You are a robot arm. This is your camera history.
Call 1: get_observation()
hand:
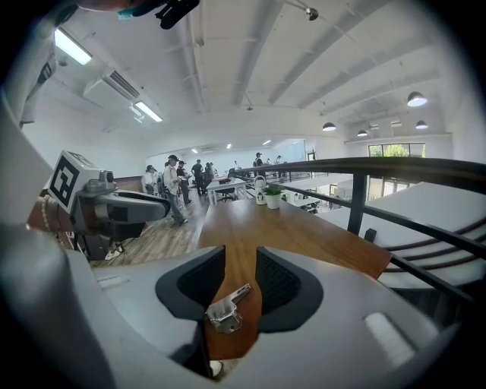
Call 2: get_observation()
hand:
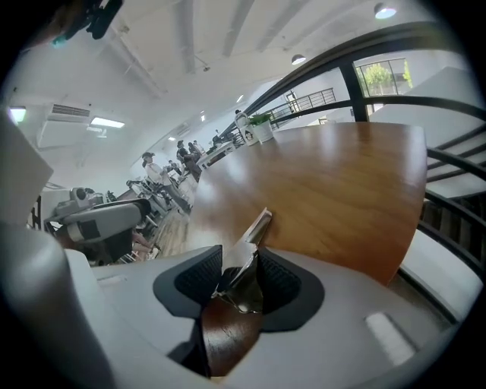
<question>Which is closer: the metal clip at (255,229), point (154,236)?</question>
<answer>The metal clip at (255,229).</answer>
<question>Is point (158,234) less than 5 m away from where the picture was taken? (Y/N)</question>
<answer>Y</answer>
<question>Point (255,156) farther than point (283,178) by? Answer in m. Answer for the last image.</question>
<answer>About 0.24 m.</answer>
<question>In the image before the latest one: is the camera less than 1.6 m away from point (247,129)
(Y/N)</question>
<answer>N</answer>
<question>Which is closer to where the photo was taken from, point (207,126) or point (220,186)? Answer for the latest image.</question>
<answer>It's point (220,186).</answer>
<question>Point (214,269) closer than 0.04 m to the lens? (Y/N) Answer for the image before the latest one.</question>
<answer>N</answer>
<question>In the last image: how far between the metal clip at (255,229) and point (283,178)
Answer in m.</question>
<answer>It's about 0.12 m.</answer>
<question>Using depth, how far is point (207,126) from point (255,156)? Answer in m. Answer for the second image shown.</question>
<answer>Estimated: 4.18 m.</answer>
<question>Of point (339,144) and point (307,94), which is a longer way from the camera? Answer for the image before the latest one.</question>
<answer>My answer is point (339,144).</answer>
